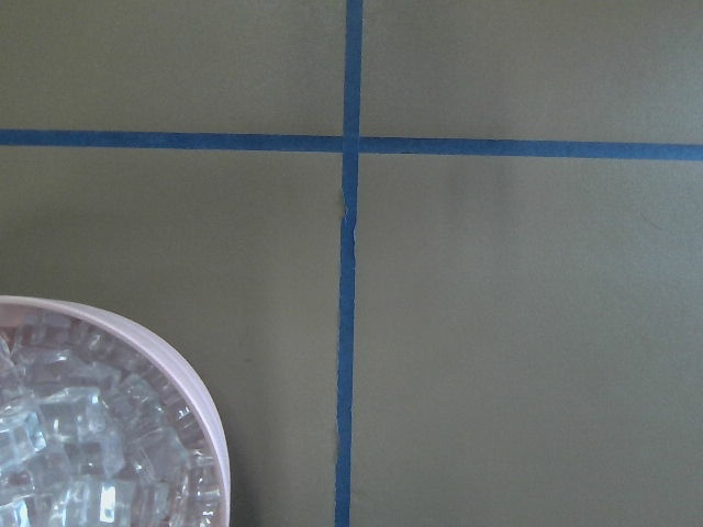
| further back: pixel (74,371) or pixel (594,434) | pixel (594,434) |
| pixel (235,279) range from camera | 13 in |
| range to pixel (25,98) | 12 in |
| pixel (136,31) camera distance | 12 in |
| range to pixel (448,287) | 13 in |
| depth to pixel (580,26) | 12 in |
